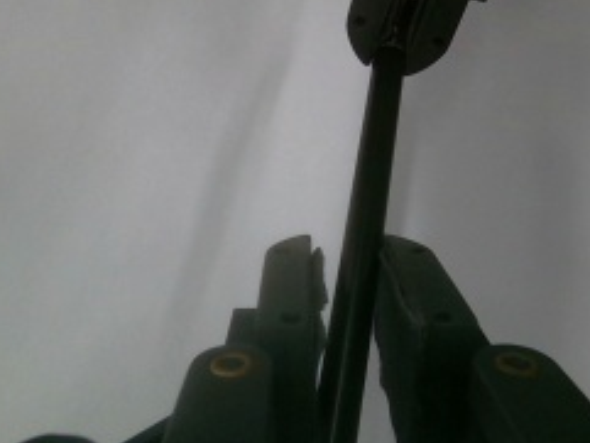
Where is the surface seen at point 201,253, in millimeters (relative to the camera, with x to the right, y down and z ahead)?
(-29, 10, 166)

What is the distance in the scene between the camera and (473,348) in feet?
0.243

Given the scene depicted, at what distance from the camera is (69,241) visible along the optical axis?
164 millimetres

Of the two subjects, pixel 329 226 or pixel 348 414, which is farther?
pixel 329 226

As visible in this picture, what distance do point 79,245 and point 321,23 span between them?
11.9cm

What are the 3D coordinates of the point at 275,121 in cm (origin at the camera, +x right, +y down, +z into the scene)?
(-0.7, -3.5, 18.6)

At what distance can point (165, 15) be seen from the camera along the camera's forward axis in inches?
7.82

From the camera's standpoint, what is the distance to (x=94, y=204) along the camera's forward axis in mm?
169

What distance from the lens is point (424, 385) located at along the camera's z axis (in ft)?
0.243

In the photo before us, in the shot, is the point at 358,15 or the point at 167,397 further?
the point at 167,397

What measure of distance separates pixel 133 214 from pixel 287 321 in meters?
0.103

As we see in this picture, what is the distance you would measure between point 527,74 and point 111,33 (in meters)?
0.154

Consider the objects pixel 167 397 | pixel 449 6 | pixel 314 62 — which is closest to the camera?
pixel 449 6

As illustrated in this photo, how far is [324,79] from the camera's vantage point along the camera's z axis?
194mm

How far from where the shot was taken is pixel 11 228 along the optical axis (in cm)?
16.4

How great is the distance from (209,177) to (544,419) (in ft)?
0.442

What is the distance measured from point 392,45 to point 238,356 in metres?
0.082

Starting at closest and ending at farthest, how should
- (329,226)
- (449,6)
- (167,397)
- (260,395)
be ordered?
(260,395) → (449,6) → (167,397) → (329,226)

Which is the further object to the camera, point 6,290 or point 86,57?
point 86,57

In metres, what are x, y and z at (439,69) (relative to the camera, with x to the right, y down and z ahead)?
(0.053, -0.056, 0.199)

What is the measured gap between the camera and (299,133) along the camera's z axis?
0.606 ft

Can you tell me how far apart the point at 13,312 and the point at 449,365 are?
133 millimetres

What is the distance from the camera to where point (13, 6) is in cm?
19.5
